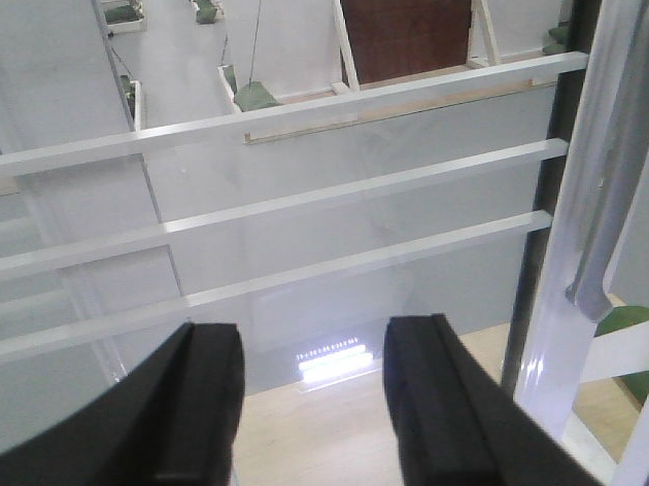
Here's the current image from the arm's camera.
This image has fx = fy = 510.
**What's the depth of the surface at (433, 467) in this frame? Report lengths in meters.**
0.074 m, roughly.

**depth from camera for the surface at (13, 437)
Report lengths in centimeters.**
Looks like 40.8 cm.

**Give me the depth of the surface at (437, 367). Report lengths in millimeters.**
I'd say 98 mm.

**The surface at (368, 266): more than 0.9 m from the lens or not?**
Nope

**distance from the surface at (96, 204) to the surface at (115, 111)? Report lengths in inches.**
My estimate is 2.3 in.

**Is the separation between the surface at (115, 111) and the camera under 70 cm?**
Yep

